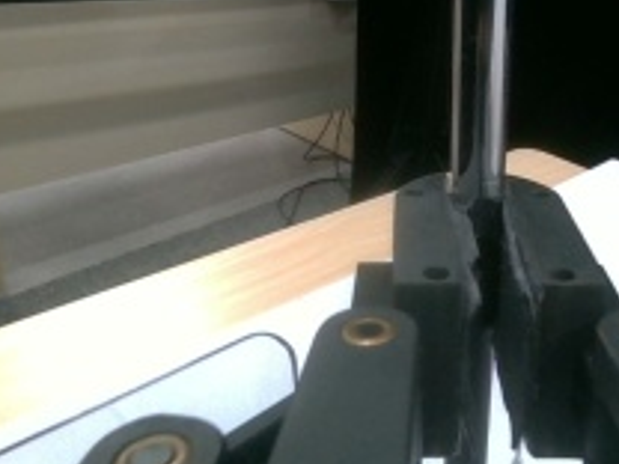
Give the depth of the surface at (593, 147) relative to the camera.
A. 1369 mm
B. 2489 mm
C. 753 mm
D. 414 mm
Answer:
A. 1369 mm
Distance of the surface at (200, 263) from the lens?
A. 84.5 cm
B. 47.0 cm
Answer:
B. 47.0 cm
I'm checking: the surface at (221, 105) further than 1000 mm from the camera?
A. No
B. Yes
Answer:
B. Yes
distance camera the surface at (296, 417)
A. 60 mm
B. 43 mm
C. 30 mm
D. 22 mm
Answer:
A. 60 mm
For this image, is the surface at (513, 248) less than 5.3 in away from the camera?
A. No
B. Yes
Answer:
B. Yes
